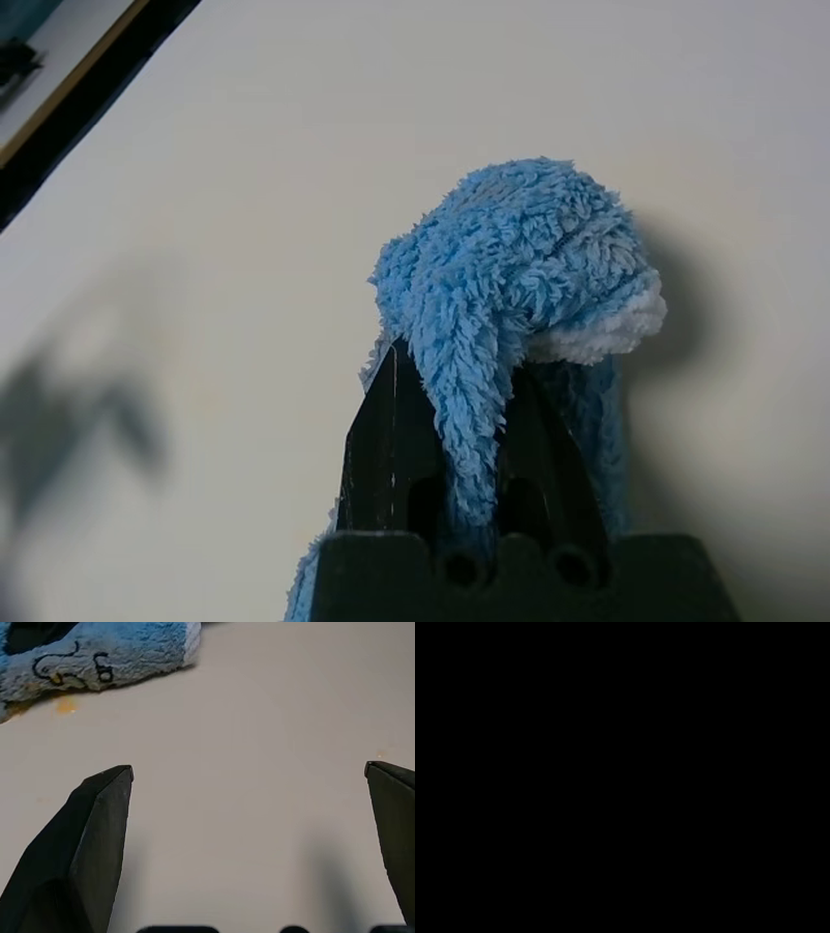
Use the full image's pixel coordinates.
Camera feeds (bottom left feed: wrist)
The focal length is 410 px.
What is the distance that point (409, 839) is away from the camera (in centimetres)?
9.9

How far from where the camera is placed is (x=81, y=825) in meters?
0.089

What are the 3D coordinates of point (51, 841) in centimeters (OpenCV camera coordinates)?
(-3.2, 1.3, 8.6)

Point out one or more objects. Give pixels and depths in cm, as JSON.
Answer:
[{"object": "rag", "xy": [83, 641], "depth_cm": 25.3}]

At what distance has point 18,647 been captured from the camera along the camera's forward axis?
254 mm

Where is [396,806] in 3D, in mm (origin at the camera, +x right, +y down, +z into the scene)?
(49, 8, 105)

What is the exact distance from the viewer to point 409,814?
0.323 ft

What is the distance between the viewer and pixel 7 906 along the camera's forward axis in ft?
0.242

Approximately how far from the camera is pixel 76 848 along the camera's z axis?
0.083 m

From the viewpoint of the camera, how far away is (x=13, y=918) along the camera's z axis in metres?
0.072

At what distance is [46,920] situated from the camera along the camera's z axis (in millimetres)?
80
